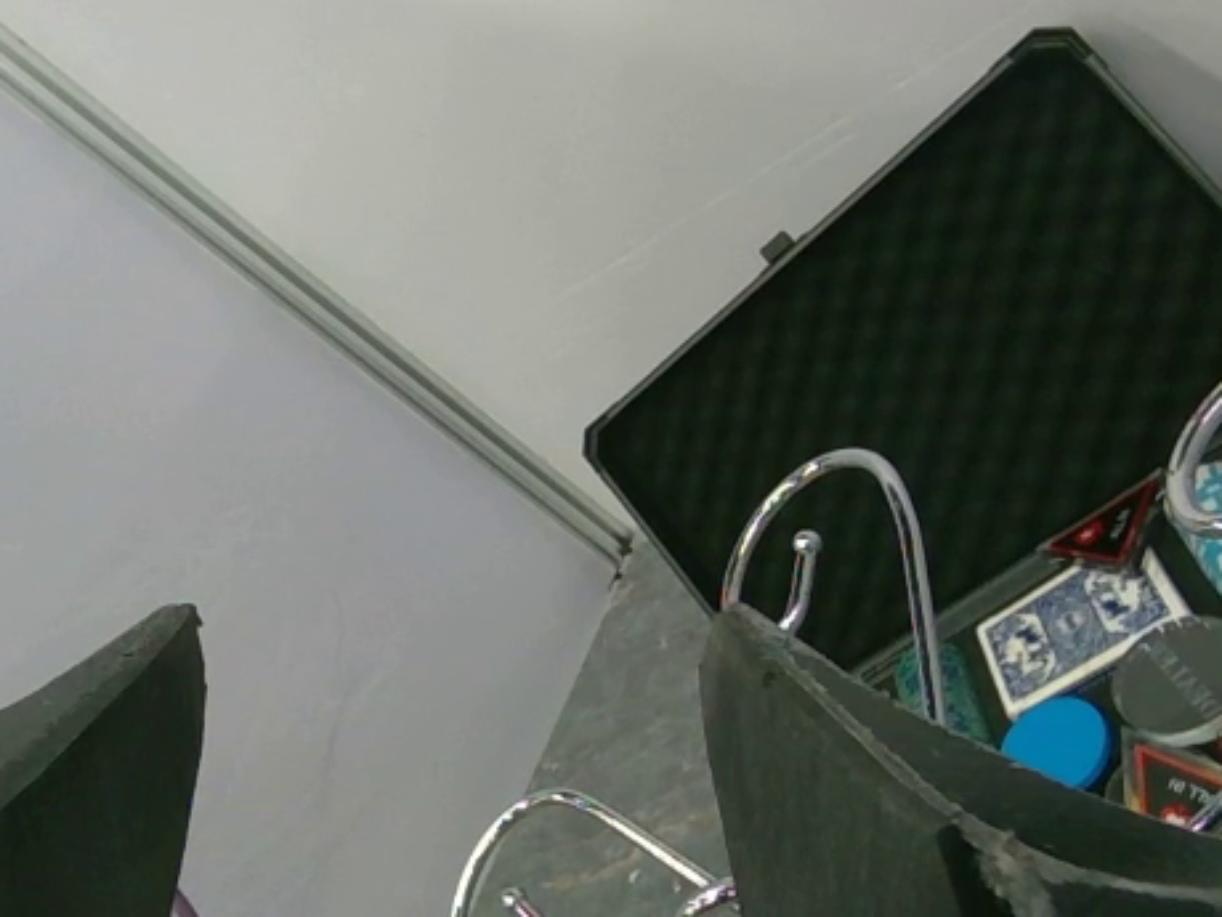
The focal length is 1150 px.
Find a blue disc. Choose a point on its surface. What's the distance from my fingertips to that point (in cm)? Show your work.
Where the fingertips would meet: at (452, 625), depth ≈ 15.0 cm
Blue disc: at (1061, 737), depth ≈ 50.6 cm
Forward = object depth − fingertip depth = 50.6 − 15.0 = 35.6 cm
Right of the fingertips ≈ 26.6 cm
Down from the fingertips ≈ 9.0 cm
Straight-line distance = √(forward² + right² + down²) = √(35.6² + 26.6² + 9.0²) = 45.3 cm
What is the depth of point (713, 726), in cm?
14.1
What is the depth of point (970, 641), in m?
0.586
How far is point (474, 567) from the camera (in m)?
1.075
